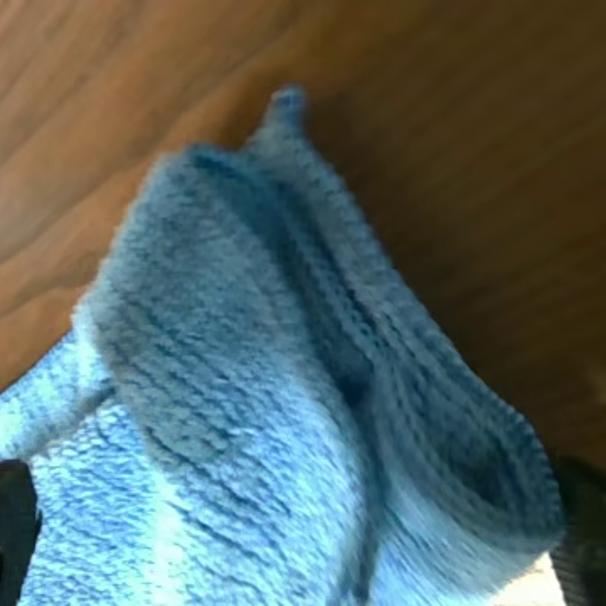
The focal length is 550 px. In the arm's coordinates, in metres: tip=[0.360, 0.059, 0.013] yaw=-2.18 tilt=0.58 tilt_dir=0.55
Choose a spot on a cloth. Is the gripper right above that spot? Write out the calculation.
Cloth: pixel (280, 455)
Spot straight below the gripper: (300, 485)
Error right in the picture ≈ -0.004 m
Error up in the picture ≈ 0.004 m
Picture right, in the arm's axes = (cos(yaw), sin(yaw)) = (cos(-2.18), sin(-2.18)) = (-0.572, -0.820)
Picture up, in the arm's axes = (-sin(yaw), cos(yaw)) = (0.820, -0.572)
Move = error right × picture right + error up × picture up = -0.004 × (-0.572, -0.820) + 0.004 × (0.820, -0.572) = (0.006, 0.001) m
Target = tip + move = (0.360, 0.059) + (0.006, 0.001) = (0.366, 0.060) m
Distance to move = √(0.006² + 0.001²) = 0.006 m
Lined up (within 0.02 m)? 0.006 < 0.02, so yes
